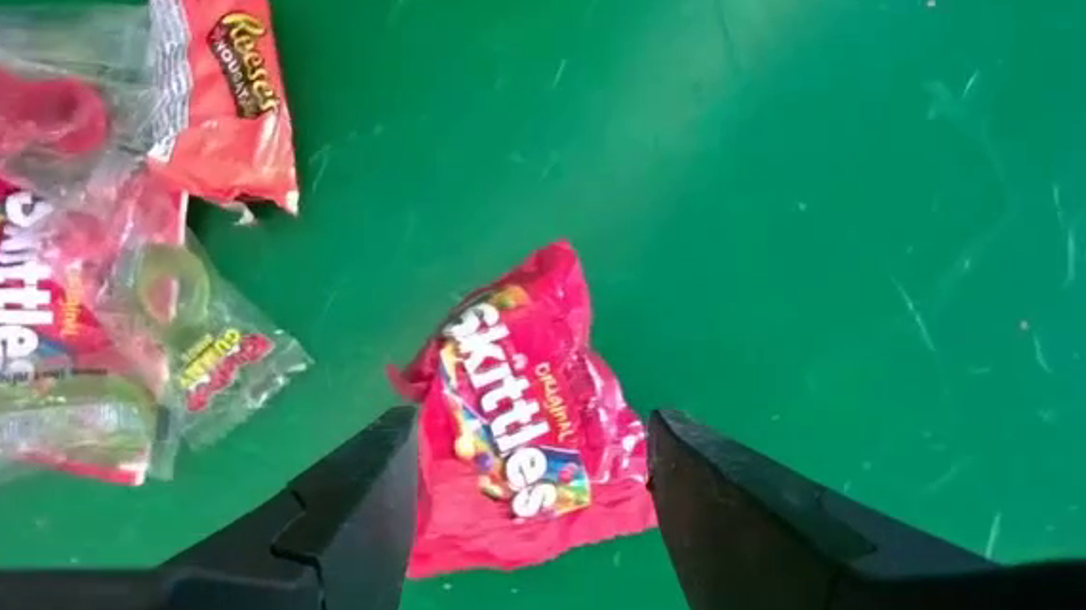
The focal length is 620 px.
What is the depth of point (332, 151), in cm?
17.9
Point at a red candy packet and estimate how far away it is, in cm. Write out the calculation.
Location: (223, 151)
Endpoints: (164, 105), (286, 105)
Size in the image = 286 − 164 = 122 px
Real size ≈ 3.2 cm
Distance = focal length × real size / size in the image = 620 × 3.2 / 122 = 16.3 cm
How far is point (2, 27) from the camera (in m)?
0.17
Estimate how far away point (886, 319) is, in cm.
17.1
